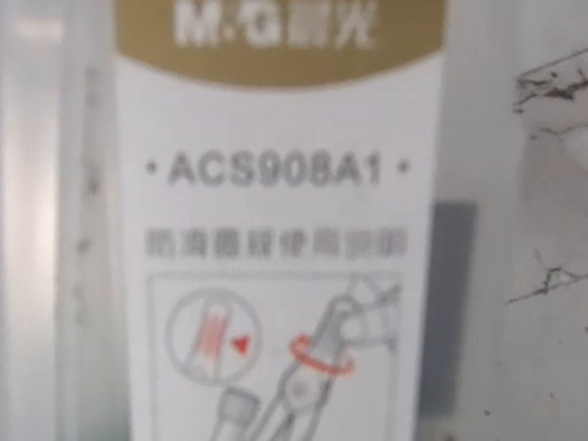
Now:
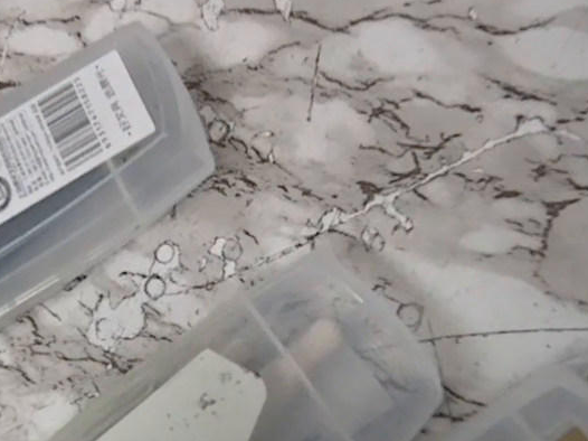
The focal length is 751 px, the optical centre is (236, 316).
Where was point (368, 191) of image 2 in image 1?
hidden
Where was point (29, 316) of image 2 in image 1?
out of view
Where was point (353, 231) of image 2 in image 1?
hidden
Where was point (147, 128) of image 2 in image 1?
out of view
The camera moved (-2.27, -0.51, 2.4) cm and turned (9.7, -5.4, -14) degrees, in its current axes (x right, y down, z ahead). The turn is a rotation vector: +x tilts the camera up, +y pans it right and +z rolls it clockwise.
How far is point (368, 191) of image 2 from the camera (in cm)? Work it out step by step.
Same point in image 1: hidden, so can't triangulate
Depth by eye ≈ 17.8 cm
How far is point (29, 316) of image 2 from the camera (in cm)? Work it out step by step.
Same point in image 1: out of view, so can't triangulate
Depth by eye ≈ 18.7 cm
